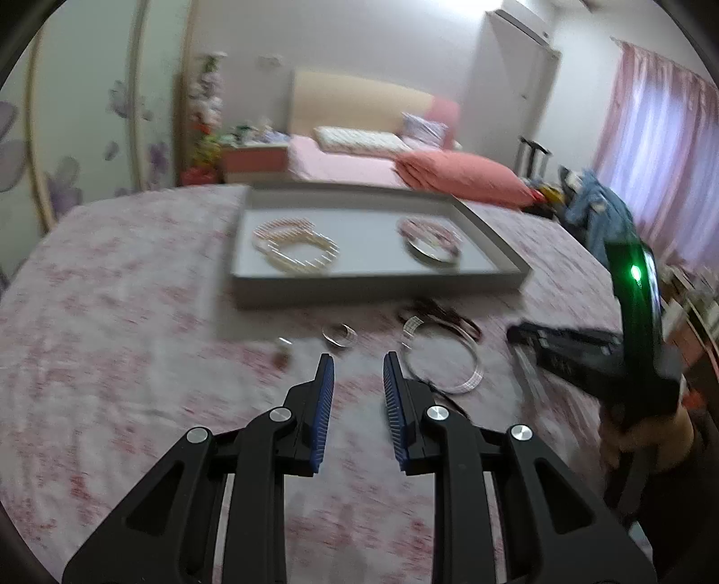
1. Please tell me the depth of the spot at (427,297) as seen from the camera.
26.2 cm
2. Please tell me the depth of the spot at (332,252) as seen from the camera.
28.3 cm
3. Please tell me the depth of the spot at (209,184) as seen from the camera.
163.9 cm
